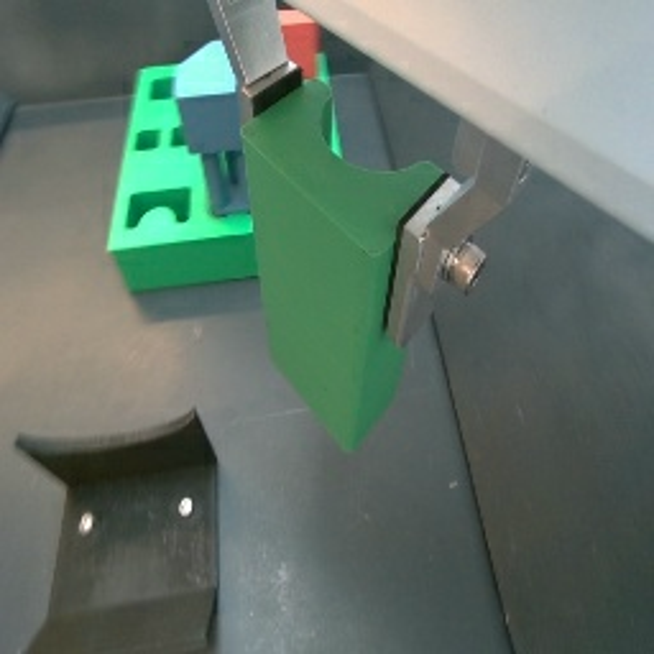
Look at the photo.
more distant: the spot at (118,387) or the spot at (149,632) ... spot at (118,387)
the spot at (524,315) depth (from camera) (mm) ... 318
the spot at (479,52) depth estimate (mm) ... 68
